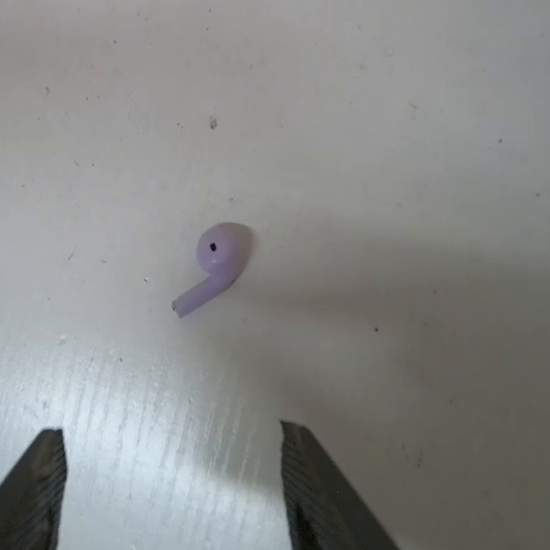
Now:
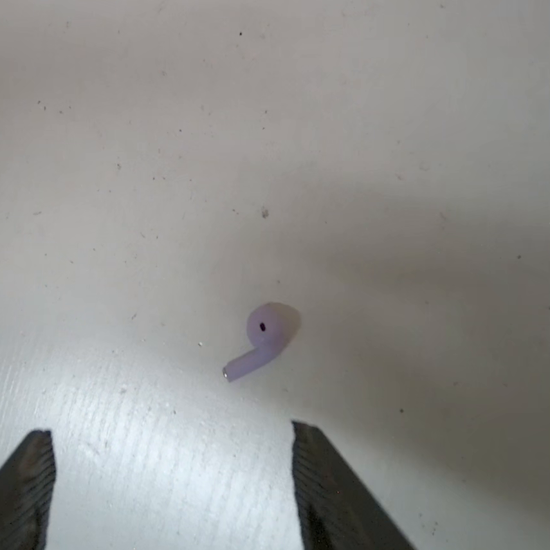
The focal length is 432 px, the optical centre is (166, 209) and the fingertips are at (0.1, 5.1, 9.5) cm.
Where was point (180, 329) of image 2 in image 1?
[122, 264]
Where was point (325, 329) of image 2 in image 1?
[284, 243]
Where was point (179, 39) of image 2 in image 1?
out of view
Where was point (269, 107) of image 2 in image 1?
[214, 5]
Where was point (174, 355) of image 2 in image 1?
[117, 295]
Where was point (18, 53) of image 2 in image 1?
out of view
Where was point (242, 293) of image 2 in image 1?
[190, 216]
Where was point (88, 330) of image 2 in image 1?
[20, 278]
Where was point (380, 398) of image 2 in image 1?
[353, 313]
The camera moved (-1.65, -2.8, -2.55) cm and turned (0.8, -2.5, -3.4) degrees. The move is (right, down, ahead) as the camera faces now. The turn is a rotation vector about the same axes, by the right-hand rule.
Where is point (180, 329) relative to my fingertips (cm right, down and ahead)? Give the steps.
In image 1: (122, 264)
Lens distortion: small, but non-square pixels can throw off triangulation
Depth ≈ 19.0 cm
Right of the camera ≈ 0.6 cm
Down from the camera ≈ 4.9 cm
Offset = (right, down, depth) - fingertips = (0.6, 4.9, 19.0) - (0.1, 5.1, 9.5) = (0.5, -0.2, 9.5) cm
Would closing now pinch that exact spot? no
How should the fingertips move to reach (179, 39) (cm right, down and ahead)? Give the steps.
In image 1: out of view, so can't triangulate
Depth ≈ 21.4 cm
Right of the camera ≈ 0.6 cm
Down from the camera ≈ -7.8 cm
Offset = (right, down, depth) - fingertips = (0.6, -7.8, 21.4) - (0.1, 5.1, 9.5) = (0.5, -12.9, 11.9) cm
Would closing now pinch that exact spot? no
